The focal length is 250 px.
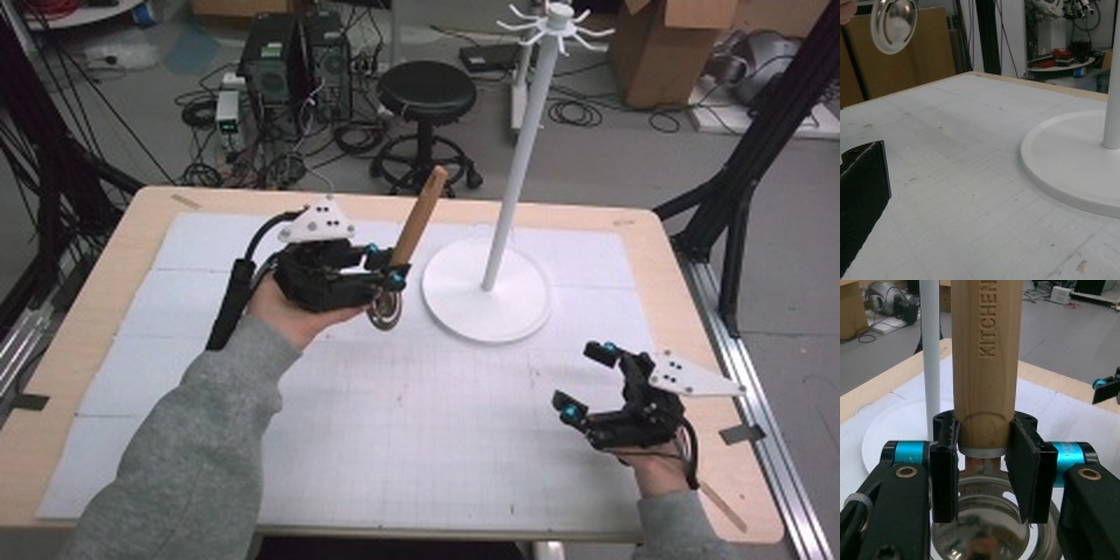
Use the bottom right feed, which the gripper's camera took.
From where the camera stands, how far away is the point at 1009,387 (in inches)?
3.59

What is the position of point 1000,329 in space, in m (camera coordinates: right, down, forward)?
(0.006, -0.029, 0.082)

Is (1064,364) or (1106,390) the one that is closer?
(1106,390)

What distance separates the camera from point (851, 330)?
1.887 m

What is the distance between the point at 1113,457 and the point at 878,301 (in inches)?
88.59

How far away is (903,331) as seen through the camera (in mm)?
2064

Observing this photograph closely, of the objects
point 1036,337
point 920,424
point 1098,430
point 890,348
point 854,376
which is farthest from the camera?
point 1036,337

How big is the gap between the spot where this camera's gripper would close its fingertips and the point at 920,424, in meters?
0.295

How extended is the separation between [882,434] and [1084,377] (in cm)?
166.2

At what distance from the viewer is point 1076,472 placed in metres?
0.070

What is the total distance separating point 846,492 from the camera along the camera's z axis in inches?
11.94

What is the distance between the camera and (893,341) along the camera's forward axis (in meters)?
1.924

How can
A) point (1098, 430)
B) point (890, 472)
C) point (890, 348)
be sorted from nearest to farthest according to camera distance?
1. point (890, 472)
2. point (1098, 430)
3. point (890, 348)

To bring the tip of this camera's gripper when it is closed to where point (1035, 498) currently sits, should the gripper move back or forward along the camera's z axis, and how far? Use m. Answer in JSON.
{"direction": "back", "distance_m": 0.036}

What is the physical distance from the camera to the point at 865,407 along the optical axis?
0.440 metres

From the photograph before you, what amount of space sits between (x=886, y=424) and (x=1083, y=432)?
320mm

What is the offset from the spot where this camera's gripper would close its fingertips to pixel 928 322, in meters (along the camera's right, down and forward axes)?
(-0.052, -0.106, 0.138)

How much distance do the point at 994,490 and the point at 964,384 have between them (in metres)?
0.045

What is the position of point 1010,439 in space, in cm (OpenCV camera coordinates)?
(1.2, 0.7, 9.9)

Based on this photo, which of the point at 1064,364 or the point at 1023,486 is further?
the point at 1064,364

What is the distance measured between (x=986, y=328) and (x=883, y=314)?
2413 mm

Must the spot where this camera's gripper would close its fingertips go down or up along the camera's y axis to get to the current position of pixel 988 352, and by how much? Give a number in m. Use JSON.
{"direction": "up", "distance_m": 0.029}

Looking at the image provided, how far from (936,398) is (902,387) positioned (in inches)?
7.43

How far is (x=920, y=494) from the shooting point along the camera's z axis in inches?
2.31

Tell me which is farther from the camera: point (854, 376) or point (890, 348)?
point (890, 348)

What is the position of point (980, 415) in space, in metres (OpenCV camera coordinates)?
(0.000, -0.001, 0.092)

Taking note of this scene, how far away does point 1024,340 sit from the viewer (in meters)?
2.137
